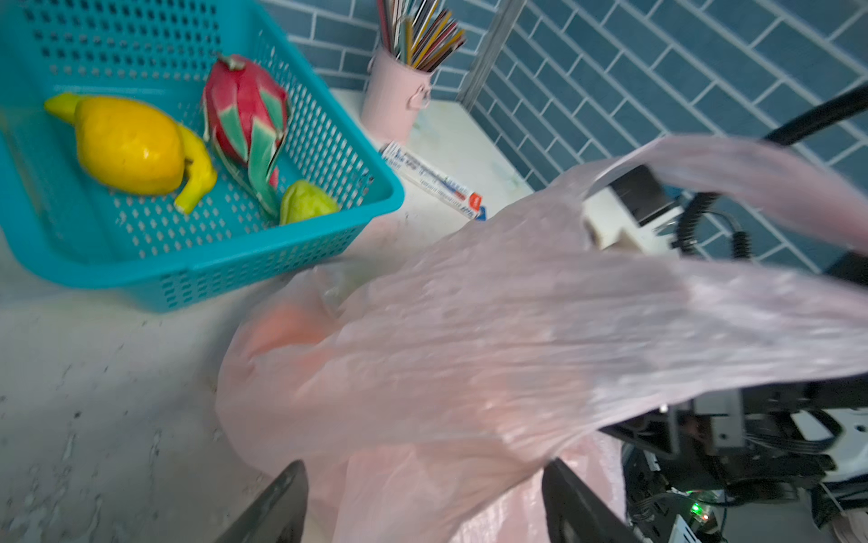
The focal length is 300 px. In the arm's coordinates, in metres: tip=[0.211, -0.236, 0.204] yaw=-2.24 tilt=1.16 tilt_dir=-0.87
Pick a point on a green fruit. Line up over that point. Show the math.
Green fruit: pixel (308, 202)
Spot straight below the gripper: (313, 518)
Error right in the image ≈ -0.065 m
Error up in the image ≈ 0.233 m
Image right, in the arm's axes = (cos(yaw), sin(yaw)) = (cos(-2.24), sin(-2.24)) = (-0.620, -0.784)
Image up, in the arm's axes = (-sin(yaw), cos(yaw)) = (0.784, -0.620)
Move = error right × image right + error up × image up = -0.065 × (-0.620, -0.784) + 0.233 × (0.784, -0.620) = (0.223, -0.093) m
New position = tip + move = (0.211, -0.236) + (0.223, -0.093) = (0.434, -0.329) m
Length of the move = √(0.223² + (-0.093)²) = 0.242 m
Lined up to begin with (within 0.02 m)? 0.242 ≥ 0.02, so no
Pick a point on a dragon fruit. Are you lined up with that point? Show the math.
Dragon fruit: pixel (245, 106)
Spot straight below the gripper: (313, 518)
Error right in the image ≈ -0.149 m
Error up in the image ≈ 0.324 m
Image right, in the arm's axes = (cos(yaw), sin(yaw)) = (cos(-2.24), sin(-2.24)) = (-0.620, -0.784)
Image up, in the arm's axes = (-sin(yaw), cos(yaw)) = (0.784, -0.620)
Move = error right × image right + error up × image up = -0.149 × (-0.620, -0.784) + 0.324 × (0.784, -0.620) = (0.346, -0.084) m
New position = tip + move = (0.211, -0.236) + (0.346, -0.084) = (0.557, -0.320) m
Length of the move = √(0.346² + (-0.084)²) = 0.356 m
Lined up (within 0.02 m)? 0.356 ≥ 0.02, so no
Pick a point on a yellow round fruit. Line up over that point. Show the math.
Yellow round fruit: pixel (128, 136)
Spot straight below the gripper: (313, 518)
Error right in the image ≈ -0.207 m
Error up in the image ≈ 0.233 m
Image right, in the arm's axes = (cos(yaw), sin(yaw)) = (cos(-2.24), sin(-2.24)) = (-0.620, -0.784)
Image up, in the arm's axes = (-sin(yaw), cos(yaw)) = (0.784, -0.620)
Move = error right × image right + error up × image up = -0.207 × (-0.620, -0.784) + 0.233 × (0.784, -0.620) = (0.311, 0.018) m
New position = tip + move = (0.211, -0.236) + (0.311, 0.018) = (0.522, -0.218) m
Length of the move = √(0.311² + 0.018²) = 0.312 m
Lined up to begin with (within 0.02 m)? 0.312 ≥ 0.02, so no
